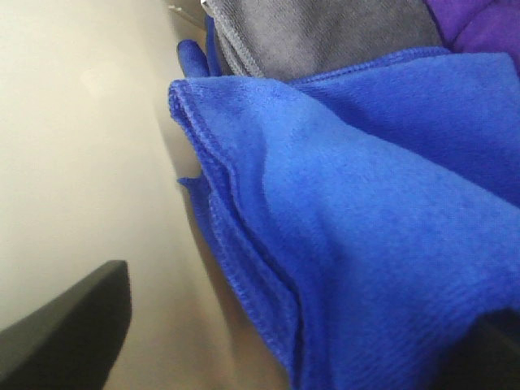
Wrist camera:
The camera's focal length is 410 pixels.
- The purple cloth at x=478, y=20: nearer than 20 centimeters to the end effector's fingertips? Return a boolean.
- True
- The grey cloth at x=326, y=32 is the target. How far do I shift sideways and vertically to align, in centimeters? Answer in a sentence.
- Pointing the fingers straight at the grey cloth at x=326, y=32 calls for a shift of 3.0 centimeters right and 6.9 centimeters up.
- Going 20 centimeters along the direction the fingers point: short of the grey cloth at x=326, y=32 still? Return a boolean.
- False
